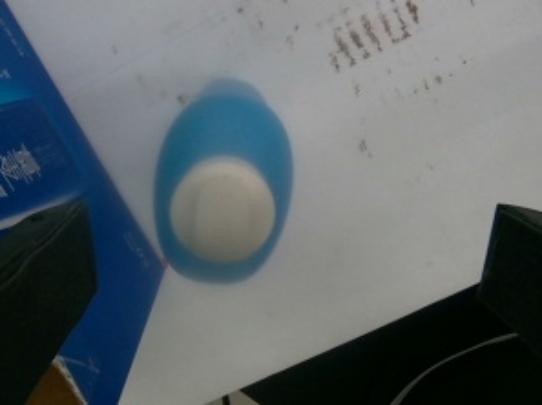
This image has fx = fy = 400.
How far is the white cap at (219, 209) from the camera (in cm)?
12.2
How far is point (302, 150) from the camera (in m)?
0.310
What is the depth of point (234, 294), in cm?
34.1
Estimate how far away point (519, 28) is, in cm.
29.2
